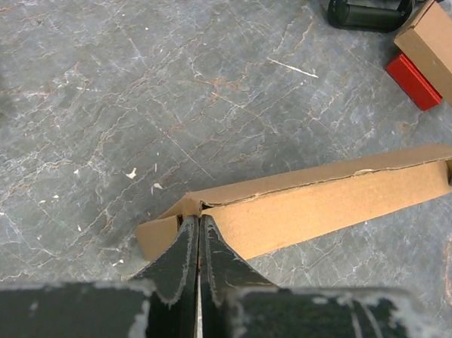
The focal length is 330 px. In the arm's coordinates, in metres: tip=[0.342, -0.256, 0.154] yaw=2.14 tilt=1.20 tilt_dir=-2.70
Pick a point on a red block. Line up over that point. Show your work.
Red block: at (403, 71)
Where the gripper would land: (149, 251)
Gap right in the image ~ 0.315 m
Gap up in the image ~ 0.235 m
Image right, in the arm's axes = (cos(yaw), sin(yaw)) = (cos(2.14), sin(2.14)) = (-0.539, 0.842)
Image up, in the arm's axes = (-sin(yaw), cos(yaw)) = (-0.842, -0.539)
Move = gap right * image right + gap up * image up = 0.315 * (-0.539, 0.842) + 0.235 * (-0.842, -0.539) = (-0.368, 0.139) m
New position = tip + move = (0.342, -0.256) + (-0.368, 0.139) = (-0.026, -0.117) m
Length of the move = sqrt((-0.368)**2 + 0.139**2) = 0.393 m
Lined up before the move (within 0.02 m)? 0.393 >= 0.02, so no
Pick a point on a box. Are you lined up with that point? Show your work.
Box: at (273, 211)
Where the gripper would land: (149, 251)
Gap right in the image ~ 0.046 m
Gap up in the image ~ 0.010 m
Image right, in the arm's axes = (cos(yaw), sin(yaw)) = (cos(2.14), sin(2.14)) = (-0.539, 0.842)
Image up, in the arm's axes = (-sin(yaw), cos(yaw)) = (-0.842, -0.539)
Move = gap right * image right + gap up * image up = 0.046 * (-0.539, 0.842) + 0.010 * (-0.842, -0.539) = (-0.033, 0.033) m
New position = tip + move = (0.342, -0.256) + (-0.033, 0.033) = (0.309, -0.223) m
Length of the move = sqrt((-0.033)**2 + 0.033**2) = 0.047 m
Lined up (within 0.02 m)? 0.047 >= 0.02, so no
